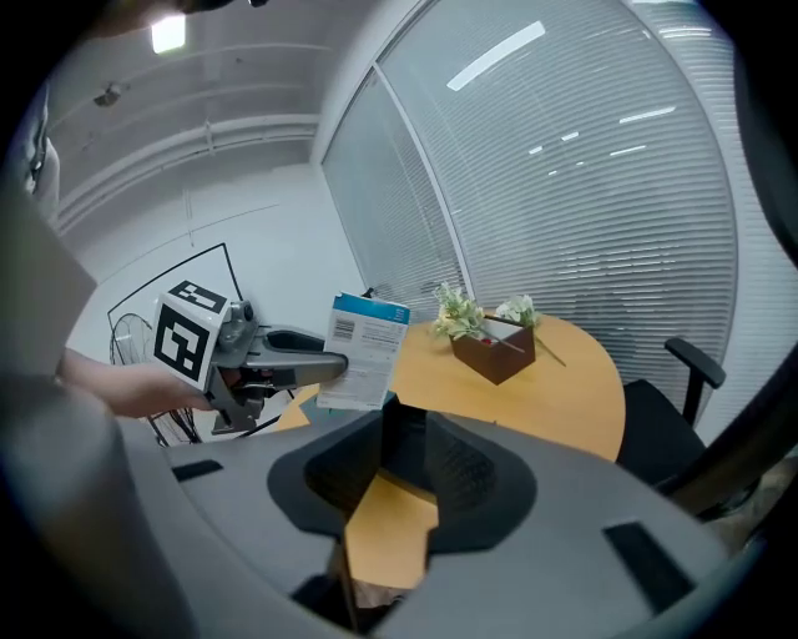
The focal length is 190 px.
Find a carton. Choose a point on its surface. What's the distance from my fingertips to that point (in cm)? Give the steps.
Where the fingertips would meet: pixel (391, 408), depth ≈ 10.7 cm
Carton: pixel (360, 353), depth ≈ 20.8 cm
Forward = object depth - fingertip depth = 20.8 - 10.7 = 10.1 cm
Right of the fingertips ≈ -4.0 cm
Down from the fingertips ≈ -1.4 cm
Straight-line distance = √(forward² + right² + down²) = √(10.1² + (-4.0)² + (-1.4)²) = 11.0 cm
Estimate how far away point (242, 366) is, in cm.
13.1
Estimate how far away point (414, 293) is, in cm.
125.5
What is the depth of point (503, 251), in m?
0.70
